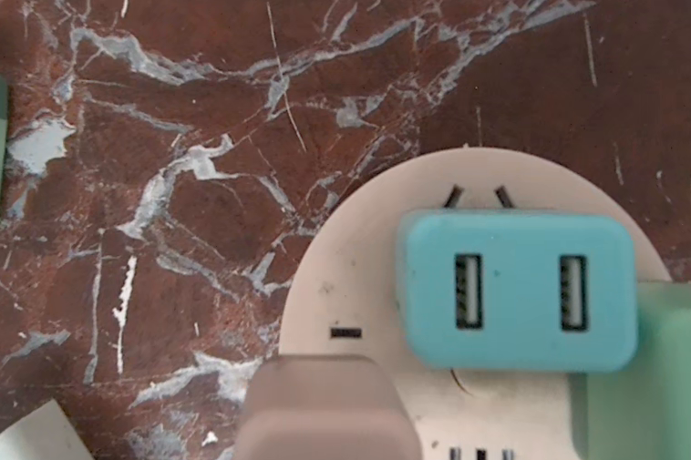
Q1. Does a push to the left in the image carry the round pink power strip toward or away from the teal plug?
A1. Away from

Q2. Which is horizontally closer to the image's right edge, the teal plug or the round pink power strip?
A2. The teal plug

